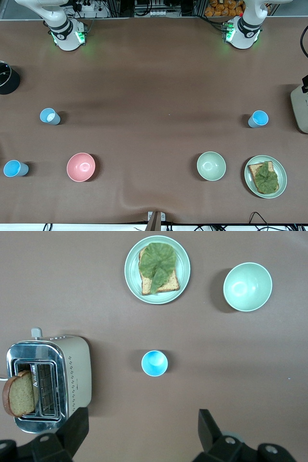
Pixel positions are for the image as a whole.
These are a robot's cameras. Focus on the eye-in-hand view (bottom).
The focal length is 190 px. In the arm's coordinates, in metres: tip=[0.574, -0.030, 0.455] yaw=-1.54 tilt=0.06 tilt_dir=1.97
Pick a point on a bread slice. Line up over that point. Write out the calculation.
Bread slice: at (20, 393)
Going straight down, the gripper lands at: (160, 352)
Offset right in the image ≈ -0.338 m
Offset up in the image ≈ -0.075 m
Image right, in the arm's axes = (cos(yaw), sin(yaw)) = (cos(-1.54), sin(-1.54)) = (0.031, -1.000)
Image up, in the arm's axes = (-sin(yaw), cos(yaw)) = (1.000, 0.031)
Move = offset right × image right + offset up × image up = -0.338 × (0.031, -1.000) + (-0.075) × (1.000, 0.031) = (-0.085, 0.336) m
New position = tip + move = (0.574, -0.030) + (-0.085, 0.336) = (0.489, 0.306) m
Length of the move = √((-0.085)² + 0.336²) = 0.347 m
Already lined up (within 0.02 m)? 0.347 ≥ 0.02, so no
